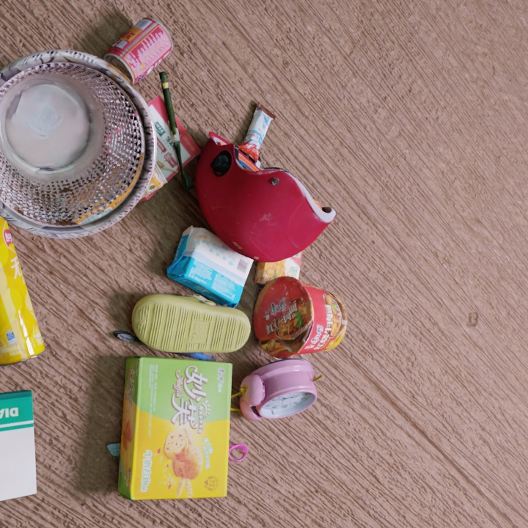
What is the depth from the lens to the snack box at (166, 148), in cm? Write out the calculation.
Edge pixels: (156, 96), (149, 199)
Physical size across the line of sight ≈ 16.2 cm
Size in the image = √((156 - 149)² + (199 - 96)²) = 103 px
Focal length ≈ 670 px
Distance = focal length · physical size / size in the image = 670 · 16.2 / 103 = 105.4 cm
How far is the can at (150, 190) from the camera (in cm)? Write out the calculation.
Edge pixels: (77, 224), (159, 166)
Physical size across the line of sight ≈ 14.7 cm
Size in the image = √((159 - 77)² + (224 - 166)²) = 100 px
Distance = focal length · physical size / size in the image = 670 · 14.7 / 100 = 98.5 cm
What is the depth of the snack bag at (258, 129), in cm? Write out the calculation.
Edge pixels: (267, 110), (248, 155)
Physical size across the line of sight ≈ 8.5 cm
Size in the image = √((267 - 248)² + (155 - 110)²) = 49 px
Distance = focal length · physical size / size in the image = 670 · 8.5 / 49 = 116.2 cm
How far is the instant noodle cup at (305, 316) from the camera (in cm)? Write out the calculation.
Edge pixels: (252, 316), (347, 316)
Physical size across the line of sight ≈ 16.2 cm
Size in the image = 347 - 252 = 95 px
Distance = focal length · physical size / size in the image = 670 · 16.2 / 95 = 114.3 cm
